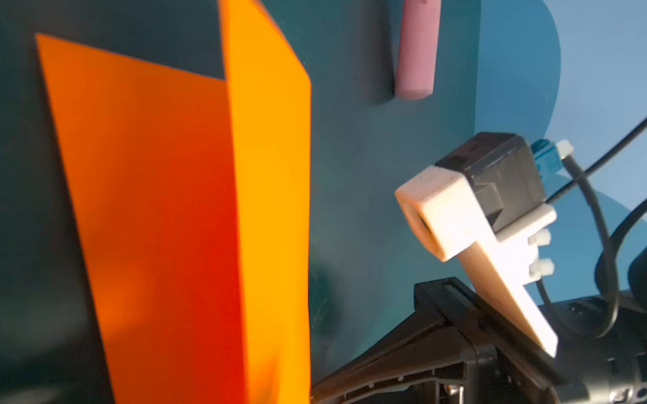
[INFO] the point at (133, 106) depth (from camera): 8.2 cm
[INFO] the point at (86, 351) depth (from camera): 7.8 cm
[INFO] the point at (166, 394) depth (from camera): 8.9 cm
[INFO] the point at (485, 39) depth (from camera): 52.8 cm
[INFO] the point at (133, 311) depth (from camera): 8.4 cm
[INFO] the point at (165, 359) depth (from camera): 8.8 cm
